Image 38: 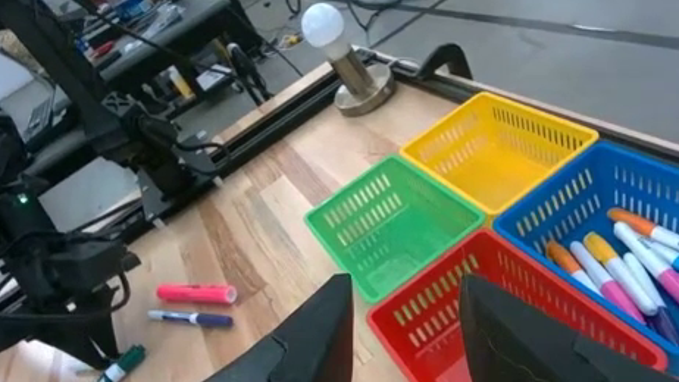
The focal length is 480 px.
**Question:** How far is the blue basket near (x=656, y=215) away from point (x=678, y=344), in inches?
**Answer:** 4.1

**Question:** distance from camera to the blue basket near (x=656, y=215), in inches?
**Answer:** 13.3

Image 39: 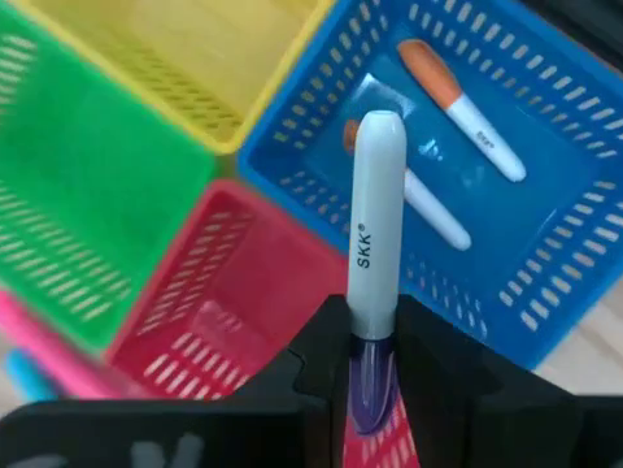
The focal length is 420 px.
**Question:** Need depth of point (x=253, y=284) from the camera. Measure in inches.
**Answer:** 9.6

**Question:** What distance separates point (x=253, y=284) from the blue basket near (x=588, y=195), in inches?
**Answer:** 7.1

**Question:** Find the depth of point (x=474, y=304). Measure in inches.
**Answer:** 8.2

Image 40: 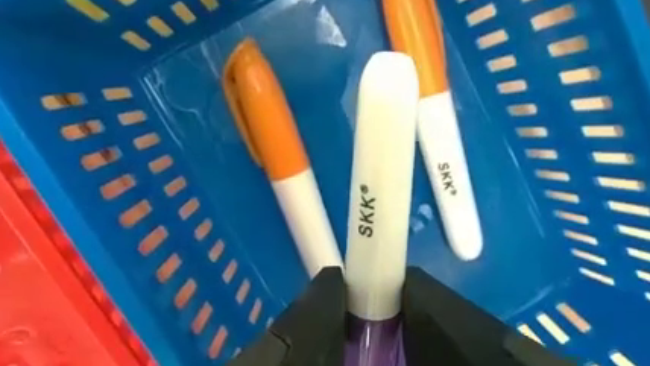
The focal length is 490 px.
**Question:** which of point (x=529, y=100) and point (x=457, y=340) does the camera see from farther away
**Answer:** point (x=529, y=100)

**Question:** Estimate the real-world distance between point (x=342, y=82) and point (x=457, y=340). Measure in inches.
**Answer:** 3.5

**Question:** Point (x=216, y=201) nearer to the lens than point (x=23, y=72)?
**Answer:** No.

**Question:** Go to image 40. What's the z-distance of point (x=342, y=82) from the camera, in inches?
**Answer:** 5.6

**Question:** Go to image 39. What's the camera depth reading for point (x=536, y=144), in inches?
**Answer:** 8.1

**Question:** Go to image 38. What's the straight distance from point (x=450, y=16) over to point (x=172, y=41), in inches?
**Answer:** 93.5

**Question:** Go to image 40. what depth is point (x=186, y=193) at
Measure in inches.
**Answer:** 5.4

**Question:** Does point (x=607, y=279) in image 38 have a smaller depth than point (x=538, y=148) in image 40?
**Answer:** No.

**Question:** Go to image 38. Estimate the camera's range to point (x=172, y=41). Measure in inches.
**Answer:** 44.7

